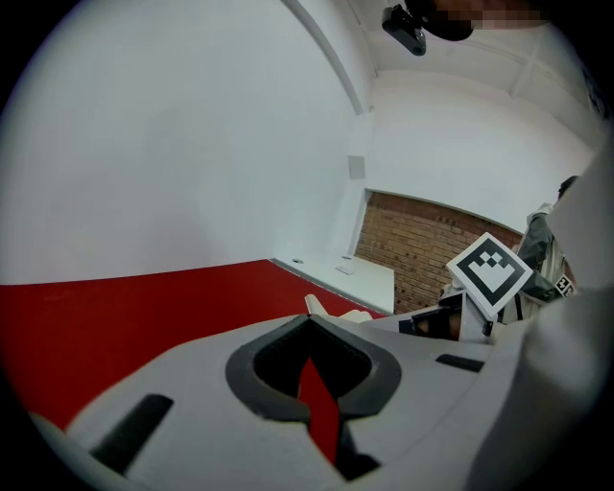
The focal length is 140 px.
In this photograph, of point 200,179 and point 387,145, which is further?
point 387,145

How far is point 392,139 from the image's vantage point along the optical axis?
1.107 m

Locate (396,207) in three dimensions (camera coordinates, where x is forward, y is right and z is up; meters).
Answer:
(1.306, 0.897, 0.384)

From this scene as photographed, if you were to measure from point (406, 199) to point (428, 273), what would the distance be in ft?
2.512

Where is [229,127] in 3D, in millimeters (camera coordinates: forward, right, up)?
(377, -266, 405)

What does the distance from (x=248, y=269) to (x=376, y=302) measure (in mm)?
531

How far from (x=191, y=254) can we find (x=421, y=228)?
170.3cm

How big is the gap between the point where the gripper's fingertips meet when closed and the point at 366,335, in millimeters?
47

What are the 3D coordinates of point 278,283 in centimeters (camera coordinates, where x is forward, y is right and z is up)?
(51.9, -10.7, -14.0)

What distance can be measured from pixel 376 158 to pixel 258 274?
145.1cm

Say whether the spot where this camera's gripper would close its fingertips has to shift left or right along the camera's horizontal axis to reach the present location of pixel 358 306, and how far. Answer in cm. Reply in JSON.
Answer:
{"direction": "right", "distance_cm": 17.3}

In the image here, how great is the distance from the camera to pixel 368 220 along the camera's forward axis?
146.1 centimetres

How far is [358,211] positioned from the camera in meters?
1.316

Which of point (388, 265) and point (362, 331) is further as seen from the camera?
point (388, 265)

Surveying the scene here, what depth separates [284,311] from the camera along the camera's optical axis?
1.230 ft

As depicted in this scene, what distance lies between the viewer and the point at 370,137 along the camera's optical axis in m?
1.131

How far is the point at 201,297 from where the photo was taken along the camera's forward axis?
0.323 meters

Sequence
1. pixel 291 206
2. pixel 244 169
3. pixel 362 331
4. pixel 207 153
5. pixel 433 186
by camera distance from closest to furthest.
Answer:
pixel 362 331 → pixel 207 153 → pixel 244 169 → pixel 291 206 → pixel 433 186

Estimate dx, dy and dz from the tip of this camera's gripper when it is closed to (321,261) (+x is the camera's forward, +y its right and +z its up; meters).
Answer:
(0.812, 0.082, -0.049)

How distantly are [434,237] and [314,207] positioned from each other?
47.17 inches

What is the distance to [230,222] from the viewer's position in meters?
0.512

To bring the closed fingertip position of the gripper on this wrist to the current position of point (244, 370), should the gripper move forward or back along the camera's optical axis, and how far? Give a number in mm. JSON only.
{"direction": "back", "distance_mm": 66}

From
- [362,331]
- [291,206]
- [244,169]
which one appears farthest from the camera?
[291,206]

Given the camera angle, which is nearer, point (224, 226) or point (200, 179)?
point (200, 179)

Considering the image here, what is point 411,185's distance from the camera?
42.84 inches

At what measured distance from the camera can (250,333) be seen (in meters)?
0.074

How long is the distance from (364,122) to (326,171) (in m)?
0.763
